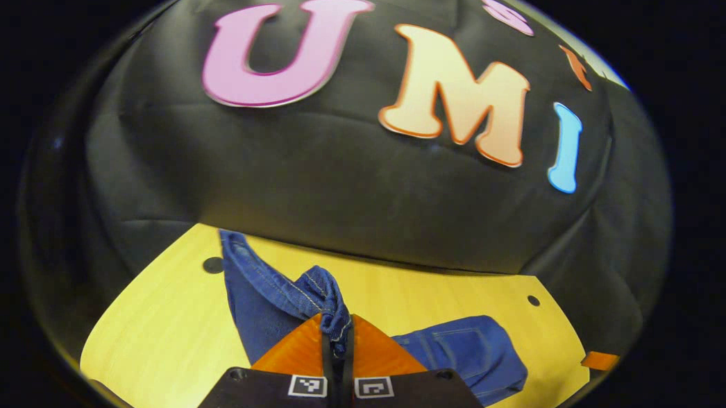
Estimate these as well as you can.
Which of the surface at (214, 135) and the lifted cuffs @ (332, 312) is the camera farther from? The surface at (214, 135) sits farther back.
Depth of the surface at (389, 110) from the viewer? The depth is 0.34 m.
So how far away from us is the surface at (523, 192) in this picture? That's 0.41 m.
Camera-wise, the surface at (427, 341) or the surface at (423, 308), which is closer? The surface at (427, 341), by the look of it.
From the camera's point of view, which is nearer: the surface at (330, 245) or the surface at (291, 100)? Going with the surface at (291, 100).
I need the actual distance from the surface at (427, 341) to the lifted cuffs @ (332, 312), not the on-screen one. That's roughly 0.24 m.
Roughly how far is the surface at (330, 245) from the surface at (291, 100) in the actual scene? Around 0.34 m, point to point.
